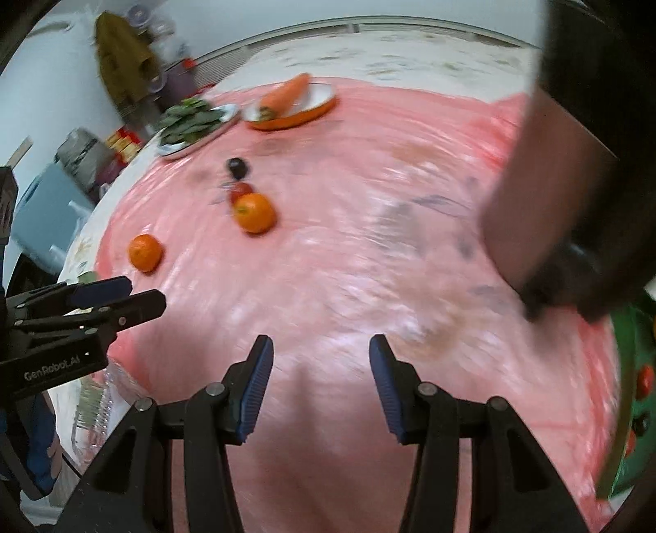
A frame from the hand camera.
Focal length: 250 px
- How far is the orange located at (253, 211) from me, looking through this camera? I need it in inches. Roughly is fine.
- 9 in
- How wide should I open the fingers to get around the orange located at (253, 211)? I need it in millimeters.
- 36 mm
